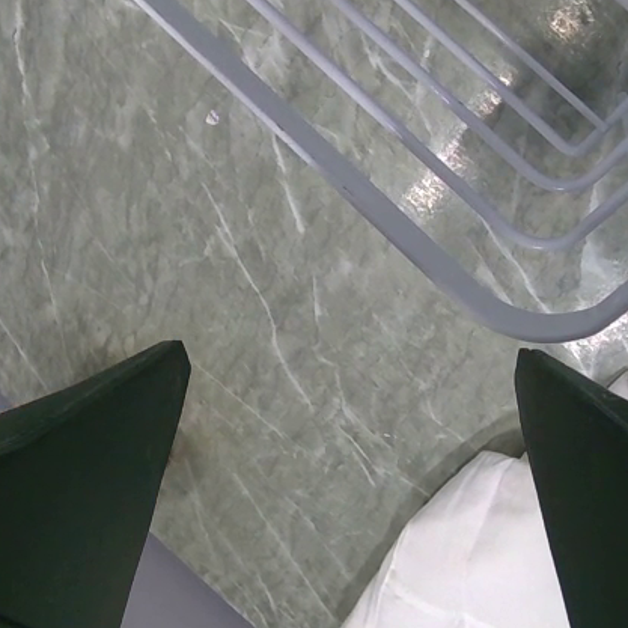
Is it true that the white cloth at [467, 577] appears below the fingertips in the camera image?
yes

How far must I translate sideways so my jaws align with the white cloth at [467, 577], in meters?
0.050 m to the right

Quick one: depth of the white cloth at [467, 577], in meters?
0.271 m

